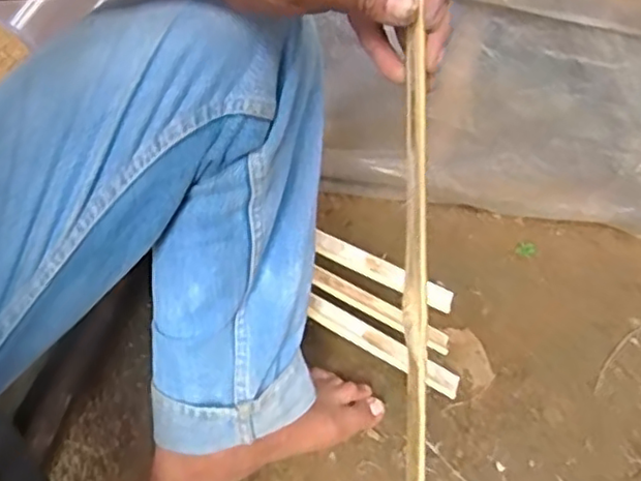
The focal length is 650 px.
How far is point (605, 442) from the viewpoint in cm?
67.6

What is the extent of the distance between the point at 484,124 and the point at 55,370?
52.2cm

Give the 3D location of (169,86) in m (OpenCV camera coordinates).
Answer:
(-0.094, -0.096, 0.394)

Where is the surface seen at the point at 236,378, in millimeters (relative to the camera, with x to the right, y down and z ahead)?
(-71, 114, 541)

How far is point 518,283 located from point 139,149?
539mm

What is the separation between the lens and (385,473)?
2.098 ft

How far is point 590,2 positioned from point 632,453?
0.424 m

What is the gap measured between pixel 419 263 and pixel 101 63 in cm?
23.1

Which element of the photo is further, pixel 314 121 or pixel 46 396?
pixel 46 396

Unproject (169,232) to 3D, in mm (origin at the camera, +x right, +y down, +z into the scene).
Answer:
(-114, -6, 478)

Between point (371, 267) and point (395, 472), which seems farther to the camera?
point (371, 267)

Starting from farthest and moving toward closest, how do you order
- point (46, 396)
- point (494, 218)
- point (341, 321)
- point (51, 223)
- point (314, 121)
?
point (494, 218)
point (341, 321)
point (46, 396)
point (314, 121)
point (51, 223)

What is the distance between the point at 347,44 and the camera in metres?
0.690

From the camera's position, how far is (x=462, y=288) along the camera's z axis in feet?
2.579

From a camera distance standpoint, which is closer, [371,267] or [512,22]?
[512,22]

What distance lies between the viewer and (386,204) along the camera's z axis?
86.5 centimetres

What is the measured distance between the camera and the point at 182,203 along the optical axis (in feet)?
1.517

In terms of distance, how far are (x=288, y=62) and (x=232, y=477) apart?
1.208 feet

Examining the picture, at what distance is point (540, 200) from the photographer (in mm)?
821

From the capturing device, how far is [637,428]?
0.687 m

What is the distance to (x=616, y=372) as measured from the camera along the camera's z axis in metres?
0.728

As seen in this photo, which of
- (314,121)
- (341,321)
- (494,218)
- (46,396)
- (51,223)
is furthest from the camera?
(494,218)

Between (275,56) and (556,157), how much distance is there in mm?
445
